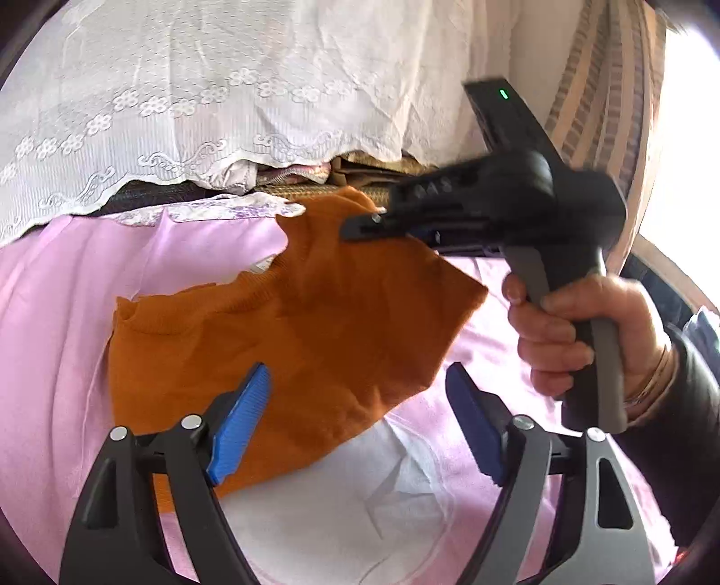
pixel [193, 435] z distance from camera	6.3 cm
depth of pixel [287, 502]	12.7 cm
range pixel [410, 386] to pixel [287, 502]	11.3 cm
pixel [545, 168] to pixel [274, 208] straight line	37.8 cm
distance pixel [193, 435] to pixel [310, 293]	16.0 cm
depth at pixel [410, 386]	18.2 cm
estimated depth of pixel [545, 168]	8.9 cm
